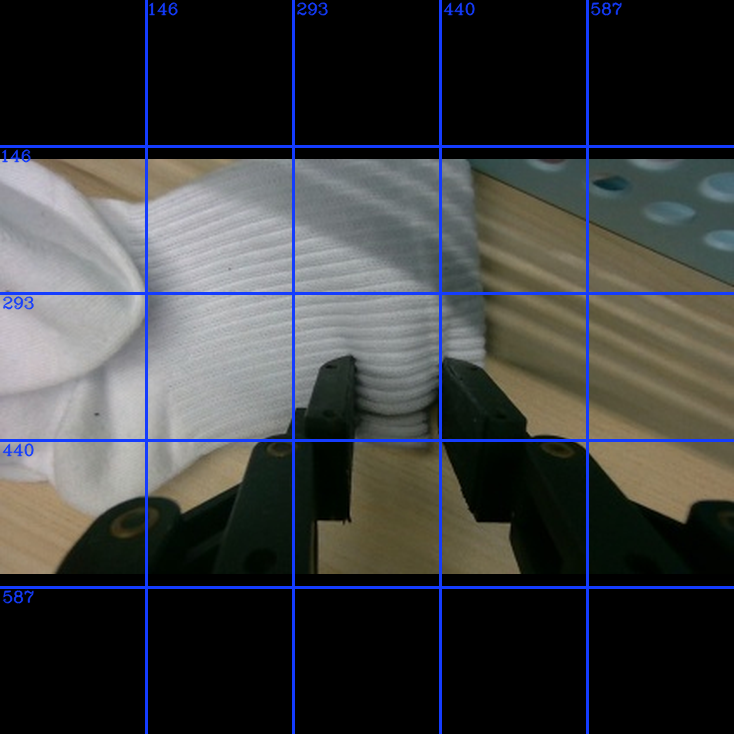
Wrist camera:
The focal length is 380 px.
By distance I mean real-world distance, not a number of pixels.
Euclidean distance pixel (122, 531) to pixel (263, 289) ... 5.6 cm.
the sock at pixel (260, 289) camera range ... 8.9 cm.
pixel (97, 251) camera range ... 9.2 cm.
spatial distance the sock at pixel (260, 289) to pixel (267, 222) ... 1.5 cm.
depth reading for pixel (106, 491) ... 10.1 cm.
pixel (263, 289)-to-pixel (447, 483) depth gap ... 2.7 cm.
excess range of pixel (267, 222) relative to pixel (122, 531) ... 3.4 cm.
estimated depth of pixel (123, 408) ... 9.8 cm.
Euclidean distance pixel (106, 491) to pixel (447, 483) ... 9.7 cm.
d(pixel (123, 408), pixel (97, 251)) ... 4.0 cm.
